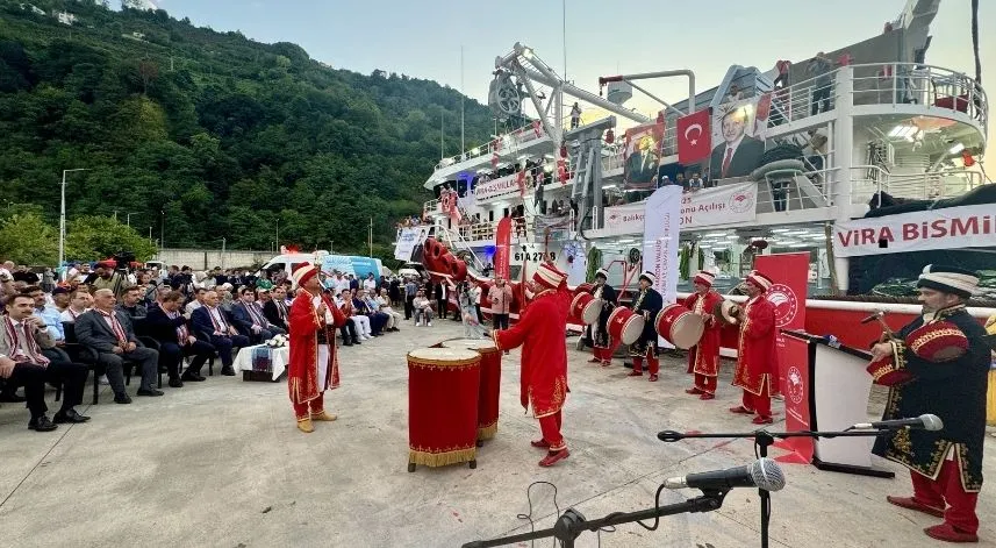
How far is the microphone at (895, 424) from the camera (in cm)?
157.4
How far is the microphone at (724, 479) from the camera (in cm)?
126.6
